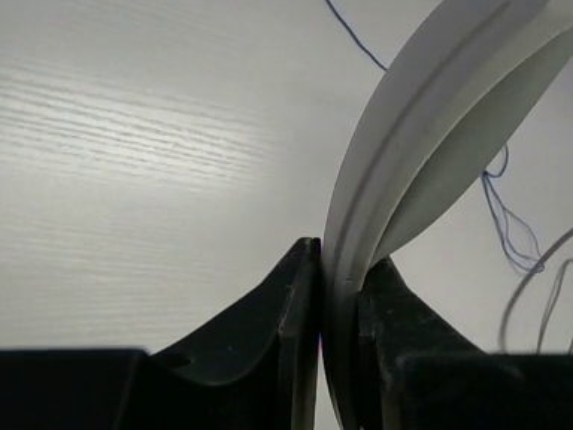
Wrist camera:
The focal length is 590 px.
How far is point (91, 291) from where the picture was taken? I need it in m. 0.365 metres.
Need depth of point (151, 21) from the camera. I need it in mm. 392 millimetres.
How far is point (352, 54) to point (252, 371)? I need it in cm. 46.4 centimetres.
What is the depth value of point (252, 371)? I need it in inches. 2.6 inches.
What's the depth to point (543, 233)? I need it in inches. 26.4 inches.
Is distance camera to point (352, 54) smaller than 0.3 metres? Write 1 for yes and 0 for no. 0
